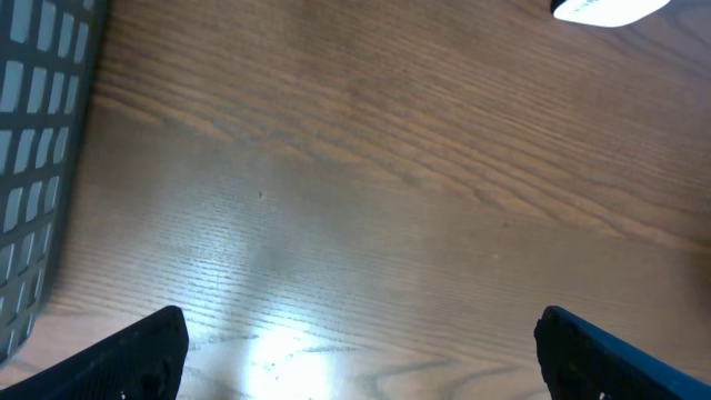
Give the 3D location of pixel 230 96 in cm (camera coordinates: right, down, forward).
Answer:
(-11.2, -9.1, 31.3)

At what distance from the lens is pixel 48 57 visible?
0.675 feet

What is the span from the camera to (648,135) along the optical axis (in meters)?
0.404

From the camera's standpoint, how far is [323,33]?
0.319 metres

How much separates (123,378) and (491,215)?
0.362m

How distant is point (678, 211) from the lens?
431 mm

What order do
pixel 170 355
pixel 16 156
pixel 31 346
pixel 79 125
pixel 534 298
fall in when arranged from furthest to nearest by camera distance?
1. pixel 534 298
2. pixel 31 346
3. pixel 79 125
4. pixel 16 156
5. pixel 170 355

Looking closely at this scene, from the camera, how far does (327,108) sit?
331 millimetres

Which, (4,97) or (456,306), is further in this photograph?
(456,306)

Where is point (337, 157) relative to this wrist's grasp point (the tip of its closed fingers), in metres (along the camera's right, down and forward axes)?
(-0.020, -0.075, 0.246)

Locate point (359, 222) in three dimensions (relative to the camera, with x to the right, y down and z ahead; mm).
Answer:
(0, 21, 356)

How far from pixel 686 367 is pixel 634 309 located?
0.432 ft

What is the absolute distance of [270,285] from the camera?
0.350 metres

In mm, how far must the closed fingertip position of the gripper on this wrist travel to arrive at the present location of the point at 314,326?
290

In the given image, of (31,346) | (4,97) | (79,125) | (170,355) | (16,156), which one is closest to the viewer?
(170,355)

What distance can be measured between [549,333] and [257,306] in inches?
12.20

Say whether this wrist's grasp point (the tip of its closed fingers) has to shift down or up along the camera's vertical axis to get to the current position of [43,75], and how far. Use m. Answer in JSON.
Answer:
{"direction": "up", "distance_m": 0.106}

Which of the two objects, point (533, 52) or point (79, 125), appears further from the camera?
point (533, 52)

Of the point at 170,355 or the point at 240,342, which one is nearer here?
the point at 170,355

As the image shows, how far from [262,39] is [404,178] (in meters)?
0.180

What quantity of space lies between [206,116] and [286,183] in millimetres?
90

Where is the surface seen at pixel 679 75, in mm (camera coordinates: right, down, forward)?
(357, -140, 398)

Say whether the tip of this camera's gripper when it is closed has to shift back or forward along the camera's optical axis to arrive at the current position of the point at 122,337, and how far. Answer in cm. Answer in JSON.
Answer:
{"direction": "back", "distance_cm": 1.8}

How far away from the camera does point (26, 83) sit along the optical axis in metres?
0.191

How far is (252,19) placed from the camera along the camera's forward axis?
30.6 centimetres

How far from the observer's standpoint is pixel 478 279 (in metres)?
0.394

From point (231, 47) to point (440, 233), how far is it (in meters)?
0.264
